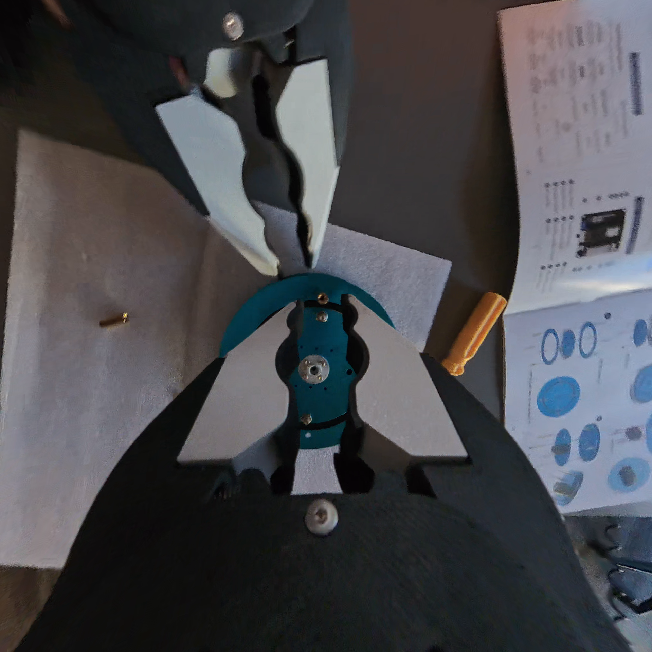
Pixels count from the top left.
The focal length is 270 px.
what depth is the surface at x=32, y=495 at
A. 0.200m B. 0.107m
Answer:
A.
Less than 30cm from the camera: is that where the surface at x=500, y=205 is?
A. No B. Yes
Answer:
B.
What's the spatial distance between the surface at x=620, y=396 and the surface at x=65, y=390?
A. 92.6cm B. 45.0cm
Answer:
B.
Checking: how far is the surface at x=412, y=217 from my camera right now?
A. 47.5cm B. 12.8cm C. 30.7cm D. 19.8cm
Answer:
D.
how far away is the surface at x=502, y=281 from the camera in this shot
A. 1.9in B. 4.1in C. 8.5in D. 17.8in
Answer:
C.
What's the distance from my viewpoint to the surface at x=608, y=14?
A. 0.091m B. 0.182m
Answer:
B.
